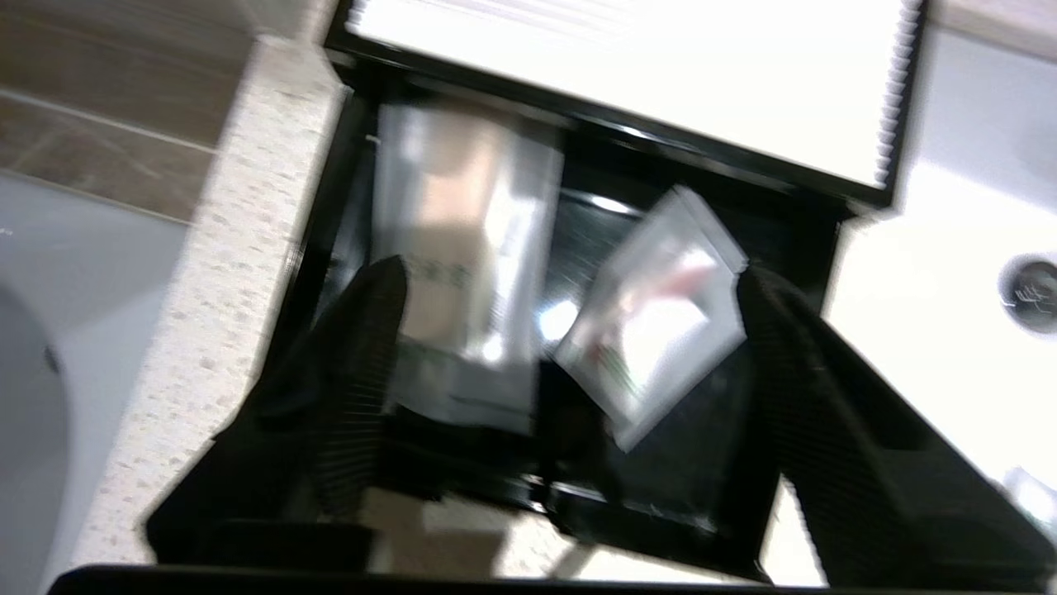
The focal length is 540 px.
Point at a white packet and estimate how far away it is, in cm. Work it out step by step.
Location: (655, 333)
Opposite edges: (581, 386), (733, 239)
Size in the image = √((733 - 581)² + (386 - 239)²) = 211 px
Real size ≈ 9.0 cm
Depth = focal length × real size / size in the image = 540 × 9.0 / 211 = 23.0 cm
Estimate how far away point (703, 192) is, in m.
0.225
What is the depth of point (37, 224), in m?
0.493
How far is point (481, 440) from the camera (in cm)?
23.3
